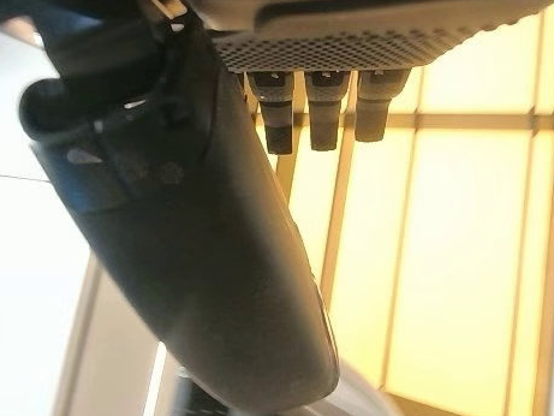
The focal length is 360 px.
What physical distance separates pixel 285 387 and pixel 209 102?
0.08 meters

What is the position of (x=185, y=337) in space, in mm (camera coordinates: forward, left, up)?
(84, 21, -30)

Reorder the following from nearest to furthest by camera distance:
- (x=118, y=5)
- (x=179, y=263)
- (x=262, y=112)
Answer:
(x=118, y=5), (x=179, y=263), (x=262, y=112)

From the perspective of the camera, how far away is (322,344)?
10.6 cm

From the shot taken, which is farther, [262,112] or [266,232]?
[262,112]

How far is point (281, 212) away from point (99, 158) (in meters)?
0.04

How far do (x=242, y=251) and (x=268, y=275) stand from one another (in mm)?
10

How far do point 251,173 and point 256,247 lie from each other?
0.01 m

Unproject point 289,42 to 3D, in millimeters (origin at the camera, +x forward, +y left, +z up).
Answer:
(72, -2, 32)

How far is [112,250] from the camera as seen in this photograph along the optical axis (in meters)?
0.07

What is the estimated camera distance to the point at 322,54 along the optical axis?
7.8 cm

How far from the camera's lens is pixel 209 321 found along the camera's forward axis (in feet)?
0.27

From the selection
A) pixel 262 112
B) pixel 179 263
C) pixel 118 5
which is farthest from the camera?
pixel 262 112

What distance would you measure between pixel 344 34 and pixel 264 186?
0.03 meters

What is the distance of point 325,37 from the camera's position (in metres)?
0.07

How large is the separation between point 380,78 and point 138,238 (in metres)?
0.09

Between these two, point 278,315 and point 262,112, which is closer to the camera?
point 278,315

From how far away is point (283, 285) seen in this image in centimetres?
8.3

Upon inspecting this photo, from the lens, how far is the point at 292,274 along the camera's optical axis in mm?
85

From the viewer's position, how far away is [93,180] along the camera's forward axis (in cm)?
6.4

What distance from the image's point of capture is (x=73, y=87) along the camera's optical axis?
5.7 centimetres

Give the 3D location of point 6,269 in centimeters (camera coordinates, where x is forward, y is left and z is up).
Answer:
(94.1, 68.2, -15.7)

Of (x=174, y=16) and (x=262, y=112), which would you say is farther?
(x=262, y=112)
